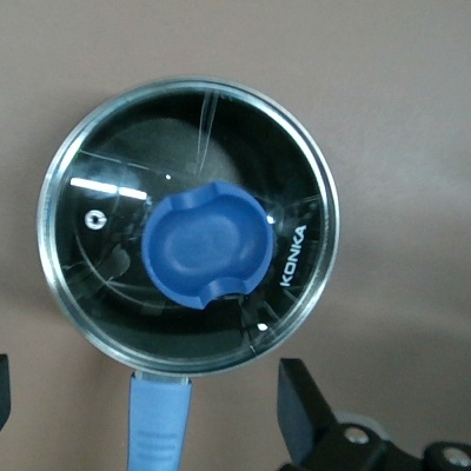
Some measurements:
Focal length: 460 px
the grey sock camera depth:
Not in the image
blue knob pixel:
(x=205, y=244)
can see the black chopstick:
No
